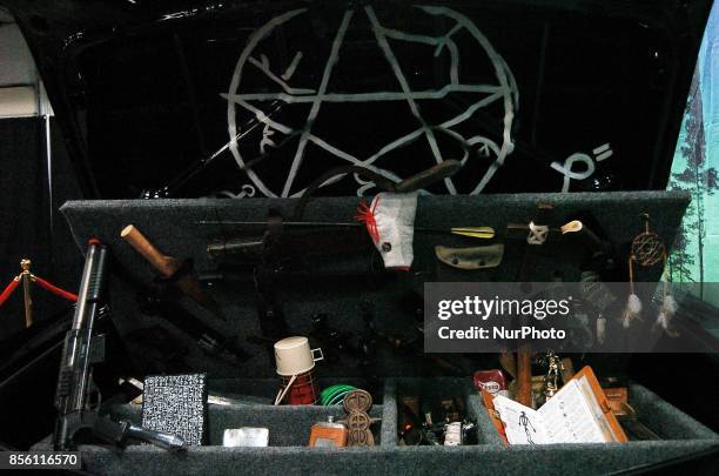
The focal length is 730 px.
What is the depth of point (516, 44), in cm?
159.1
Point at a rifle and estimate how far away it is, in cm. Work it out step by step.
Position in the image: (81, 370)
Edge pixels: (88, 243), (98, 436)
Size in pixels = sqrt((98 - 88)^2 + (436 - 243)^2) = 193 px
True size: about 41.7 cm
Distance = focal length * true size / size in pixels = 730 * 41.7 / 193 = 157.7 cm
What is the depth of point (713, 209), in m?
1.807
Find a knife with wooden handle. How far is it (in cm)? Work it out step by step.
Position in the image: (169, 268)
Edge pixels: (123, 228), (226, 319)
Size in pixels = sqrt((226 - 123)^2 + (319 - 228)^2) = 137 px
True size: about 32.6 cm
Distance = focal length * true size / size in pixels = 730 * 32.6 / 137 = 173.7 cm
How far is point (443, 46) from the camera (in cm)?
160.1
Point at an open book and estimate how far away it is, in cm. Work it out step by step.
Position in the image: (559, 416)
Edge pixels: (494, 420), (611, 413)
Size in pixels = sqrt((611 - 494)^2 + (420 - 413)^2) = 117 px
True size: about 26.8 cm
Distance = focal length * true size / size in pixels = 730 * 26.8 / 117 = 167.2 cm
